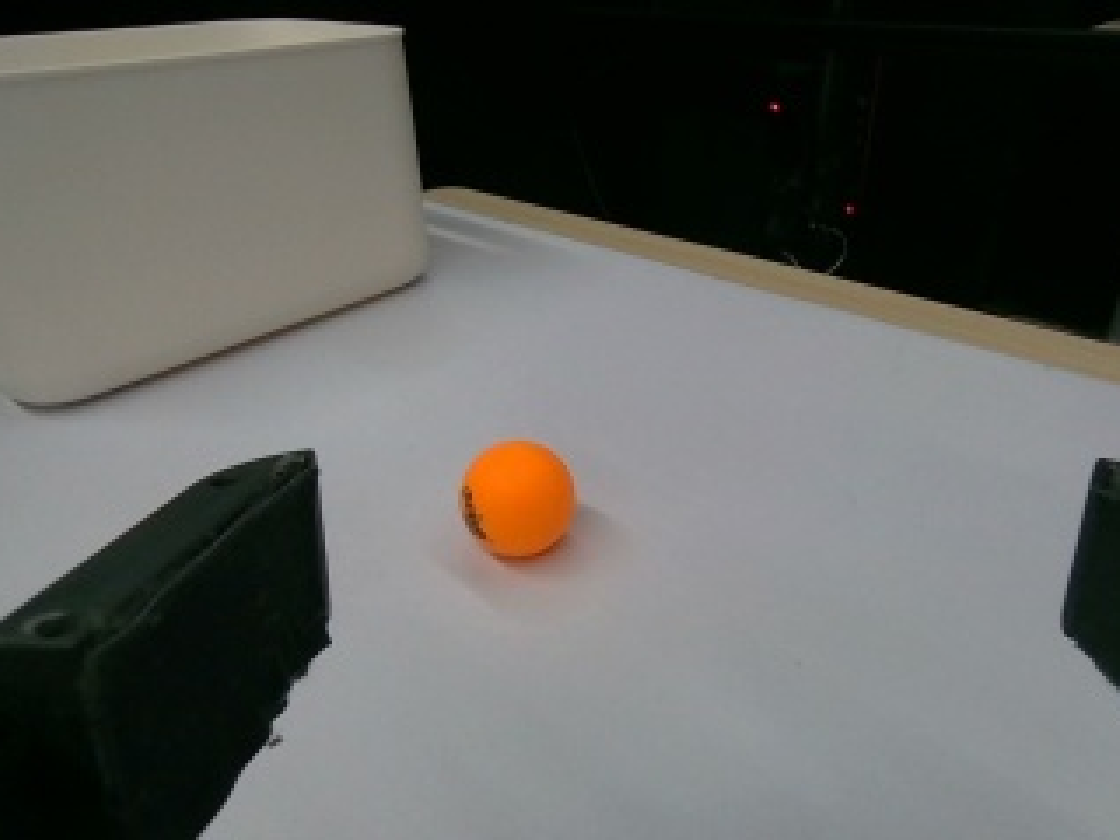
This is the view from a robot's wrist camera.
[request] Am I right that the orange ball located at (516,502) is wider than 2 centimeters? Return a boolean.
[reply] true
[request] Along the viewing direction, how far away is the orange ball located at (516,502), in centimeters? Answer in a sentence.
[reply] The distance between the lens and the orange ball located at (516,502) is 25 centimeters.
